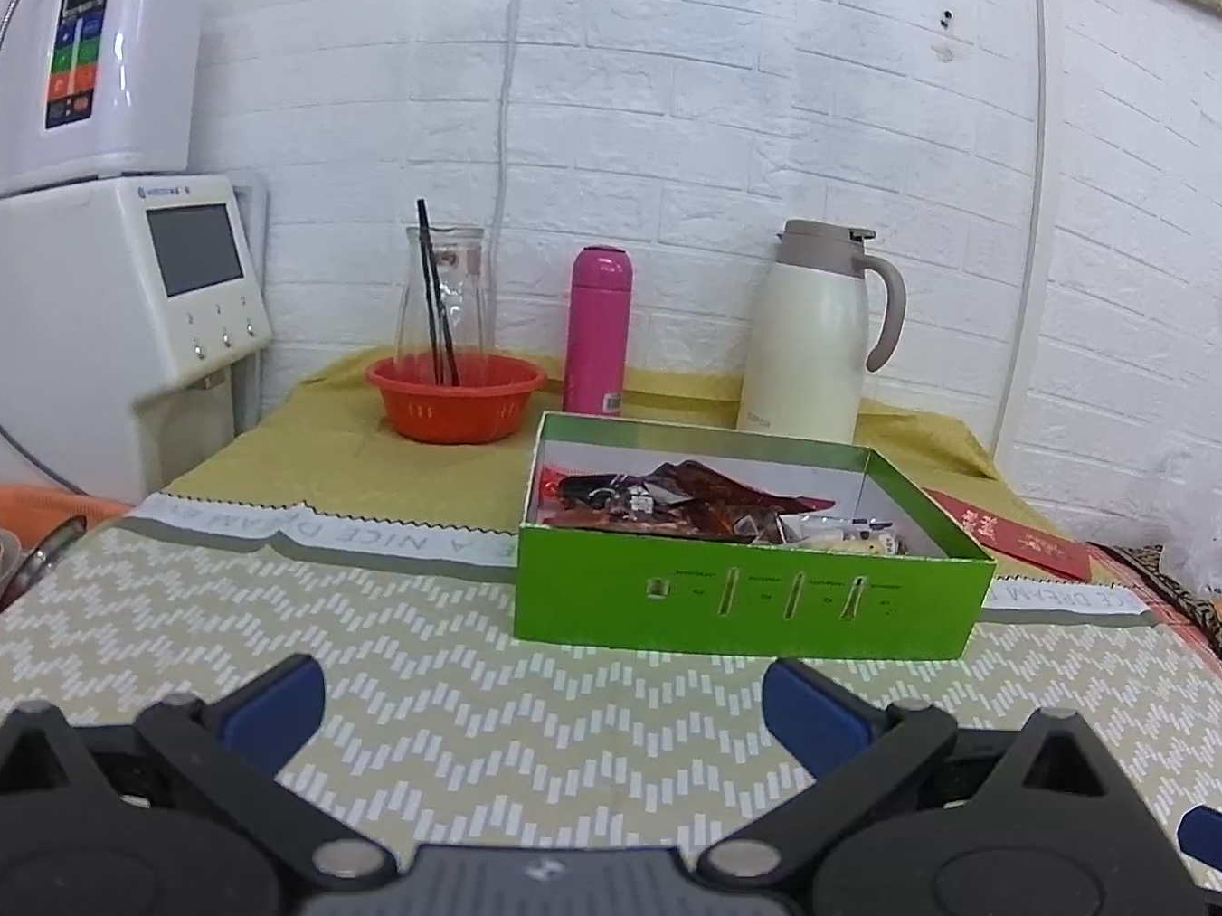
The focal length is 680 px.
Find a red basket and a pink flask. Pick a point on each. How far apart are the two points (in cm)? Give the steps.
Red basket: at (426, 413), depth ≈ 61.5 cm
Pink flask: at (601, 278), depth ≈ 64.4 cm
Gap in the image plane ≈ 21.6 cm
Depth gap = 64.4 − 61.5 = 2.9 cm
Total distance = √(gap in the image plane² + depth gap²) = √(21.6² + 2.9²) = 21.8 cm
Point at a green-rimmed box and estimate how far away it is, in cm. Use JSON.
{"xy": [607, 589], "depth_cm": 33.9}
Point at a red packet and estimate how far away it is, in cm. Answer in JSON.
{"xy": [1014, 539], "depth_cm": 52.6}
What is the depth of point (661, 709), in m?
0.311
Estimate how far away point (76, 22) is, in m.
0.430
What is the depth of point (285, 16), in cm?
61.5
